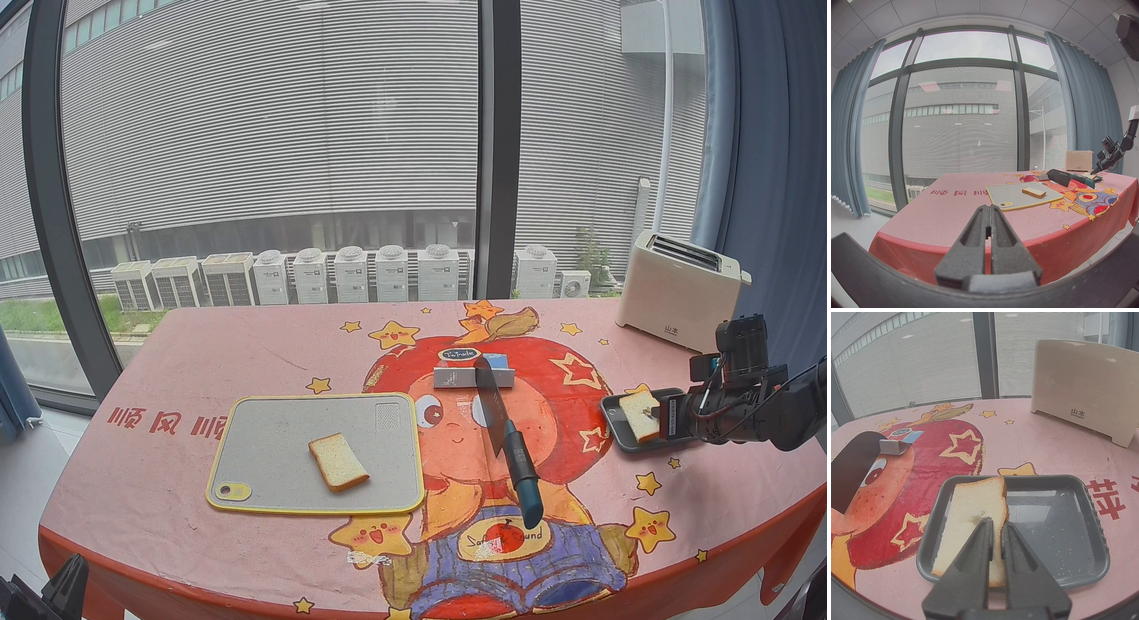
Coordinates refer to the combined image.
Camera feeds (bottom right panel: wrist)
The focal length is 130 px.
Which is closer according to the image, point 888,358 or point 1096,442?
point 1096,442

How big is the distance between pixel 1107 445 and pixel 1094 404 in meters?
0.075

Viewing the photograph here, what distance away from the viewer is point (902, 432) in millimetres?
293

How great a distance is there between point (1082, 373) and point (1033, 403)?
4.96 inches

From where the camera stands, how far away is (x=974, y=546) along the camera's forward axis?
0.068 metres

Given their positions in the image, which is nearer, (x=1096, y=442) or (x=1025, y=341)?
(x=1096, y=442)

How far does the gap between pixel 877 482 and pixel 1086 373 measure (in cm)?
38.4

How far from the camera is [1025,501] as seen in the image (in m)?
0.136

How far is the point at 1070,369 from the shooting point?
16.8 centimetres

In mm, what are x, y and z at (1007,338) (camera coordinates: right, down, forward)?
(97, -629, 488)

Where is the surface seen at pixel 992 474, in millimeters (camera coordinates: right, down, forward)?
(9, 10, 171)

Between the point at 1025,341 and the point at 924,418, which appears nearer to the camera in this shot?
the point at 924,418

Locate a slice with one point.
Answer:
(974,509)

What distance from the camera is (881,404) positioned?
0.910 metres

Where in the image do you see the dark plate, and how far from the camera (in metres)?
[1061,535], 0.104 metres

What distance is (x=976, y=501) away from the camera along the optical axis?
0.105m

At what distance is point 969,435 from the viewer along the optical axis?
0.243 metres

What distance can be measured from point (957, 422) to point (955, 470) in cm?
14.3

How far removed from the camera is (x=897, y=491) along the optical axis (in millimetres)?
169
